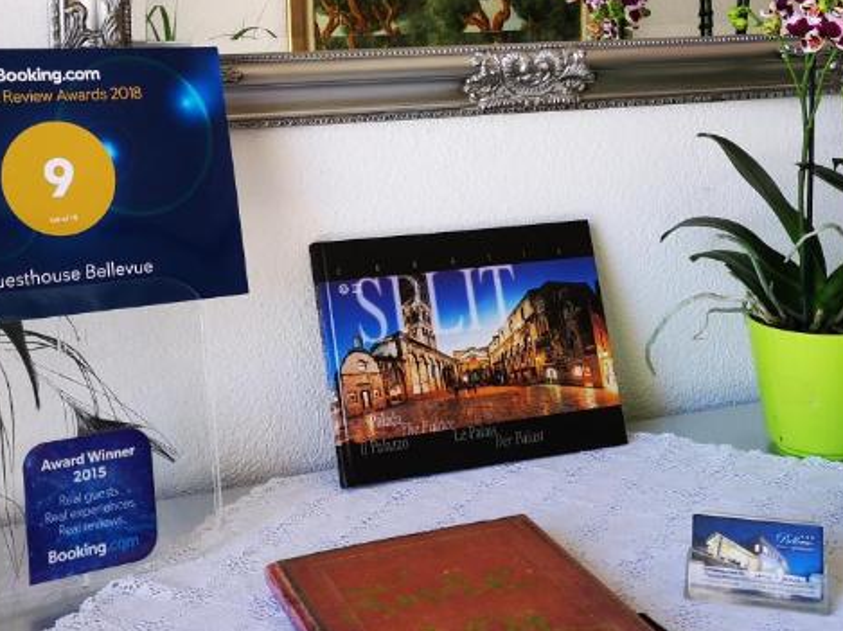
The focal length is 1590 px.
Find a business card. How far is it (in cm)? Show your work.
Position in the image: (759, 561)
Endpoints: (689, 552), (825, 568)
Size in pixels = √((825 − 689)² + (568 − 552)²) = 137 px
Real size ≈ 7.8 cm
Depth = focal length × real size / size in pixels = 1590 × 7.8 / 137 = 90.5 cm
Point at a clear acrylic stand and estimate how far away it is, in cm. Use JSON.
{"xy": [69, 407], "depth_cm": 100.3}
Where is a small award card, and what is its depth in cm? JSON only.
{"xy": [38, 182], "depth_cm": 95.3}
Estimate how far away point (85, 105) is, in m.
0.968
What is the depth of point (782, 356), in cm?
109.2
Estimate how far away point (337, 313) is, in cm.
106.7
